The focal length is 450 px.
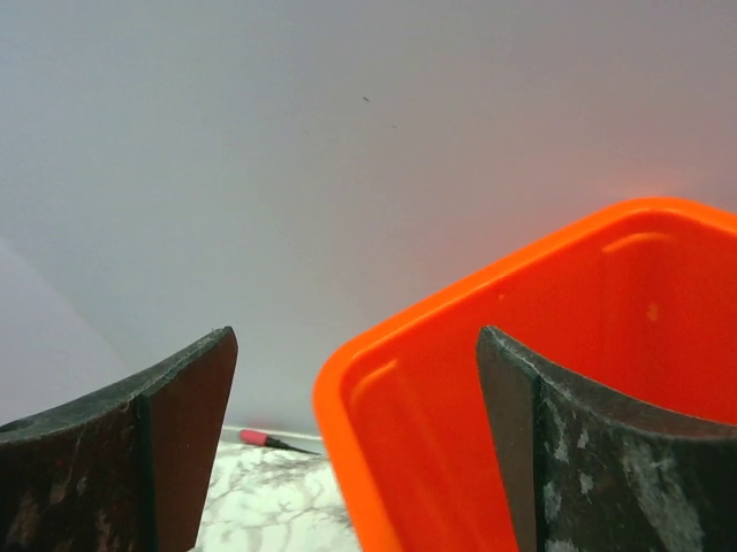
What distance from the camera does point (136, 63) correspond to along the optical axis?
388mm

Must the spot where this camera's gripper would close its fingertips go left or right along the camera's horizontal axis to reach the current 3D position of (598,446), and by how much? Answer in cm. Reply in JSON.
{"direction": "right", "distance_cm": 4.1}

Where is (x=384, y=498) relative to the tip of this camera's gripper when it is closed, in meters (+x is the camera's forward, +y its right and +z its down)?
(0.069, 0.012, 0.087)

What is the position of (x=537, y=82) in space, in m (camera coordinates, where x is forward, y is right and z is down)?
(0.312, 0.115, -0.138)

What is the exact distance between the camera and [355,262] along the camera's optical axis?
467 millimetres

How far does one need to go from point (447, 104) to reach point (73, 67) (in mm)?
344

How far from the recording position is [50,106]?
445 mm

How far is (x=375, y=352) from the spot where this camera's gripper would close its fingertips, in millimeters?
155

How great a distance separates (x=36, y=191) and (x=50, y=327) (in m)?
0.228

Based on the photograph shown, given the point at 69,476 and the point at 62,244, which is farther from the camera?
the point at 62,244

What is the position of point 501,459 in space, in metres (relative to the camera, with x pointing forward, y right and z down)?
(0.122, 0.035, 0.049)

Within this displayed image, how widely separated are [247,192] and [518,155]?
0.259 m

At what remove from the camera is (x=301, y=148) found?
1.309 feet

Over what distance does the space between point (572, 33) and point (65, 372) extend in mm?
773

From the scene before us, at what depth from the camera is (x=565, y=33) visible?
0.950ft

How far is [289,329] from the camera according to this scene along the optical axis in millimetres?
576

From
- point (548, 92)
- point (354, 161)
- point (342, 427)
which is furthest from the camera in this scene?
point (354, 161)

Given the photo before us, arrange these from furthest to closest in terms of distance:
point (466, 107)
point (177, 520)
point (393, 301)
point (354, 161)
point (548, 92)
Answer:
point (393, 301) > point (354, 161) > point (466, 107) > point (548, 92) > point (177, 520)

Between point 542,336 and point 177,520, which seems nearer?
point 177,520

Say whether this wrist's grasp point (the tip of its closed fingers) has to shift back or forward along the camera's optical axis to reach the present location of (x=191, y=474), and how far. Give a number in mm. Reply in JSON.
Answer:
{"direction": "back", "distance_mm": 36}

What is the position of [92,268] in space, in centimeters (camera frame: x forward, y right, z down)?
(61.9, -38.7, -1.5)

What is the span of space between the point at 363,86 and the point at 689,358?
335mm

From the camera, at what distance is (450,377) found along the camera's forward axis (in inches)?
13.05

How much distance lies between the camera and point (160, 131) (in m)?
0.429

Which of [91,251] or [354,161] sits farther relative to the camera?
[91,251]

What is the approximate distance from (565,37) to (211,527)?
0.729 metres

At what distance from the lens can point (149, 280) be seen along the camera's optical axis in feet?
1.960
